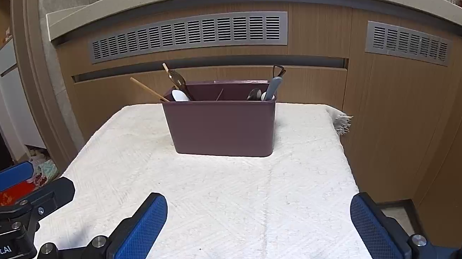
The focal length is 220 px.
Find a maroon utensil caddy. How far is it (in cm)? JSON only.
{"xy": [233, 125], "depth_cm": 33.6}
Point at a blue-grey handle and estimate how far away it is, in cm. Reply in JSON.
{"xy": [276, 80], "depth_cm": 28.6}
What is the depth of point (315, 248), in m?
0.22
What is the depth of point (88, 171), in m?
0.33
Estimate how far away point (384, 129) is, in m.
0.57
